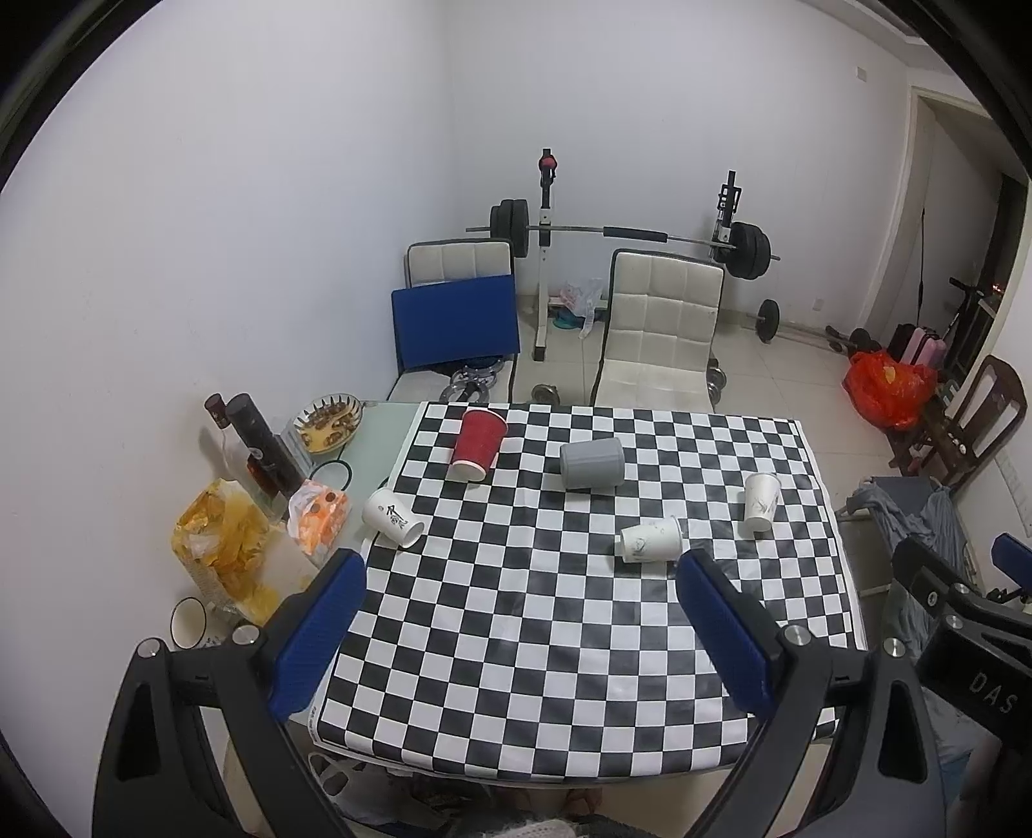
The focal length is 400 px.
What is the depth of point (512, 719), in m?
0.443
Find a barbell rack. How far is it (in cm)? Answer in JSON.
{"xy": [620, 233], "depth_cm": 182.2}
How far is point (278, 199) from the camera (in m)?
0.620
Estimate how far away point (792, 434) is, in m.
0.771
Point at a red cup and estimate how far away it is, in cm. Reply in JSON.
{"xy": [478, 443], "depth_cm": 70.2}
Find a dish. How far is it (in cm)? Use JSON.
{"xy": [327, 423], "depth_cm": 82.7}
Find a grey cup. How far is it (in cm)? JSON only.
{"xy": [592, 463], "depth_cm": 65.4}
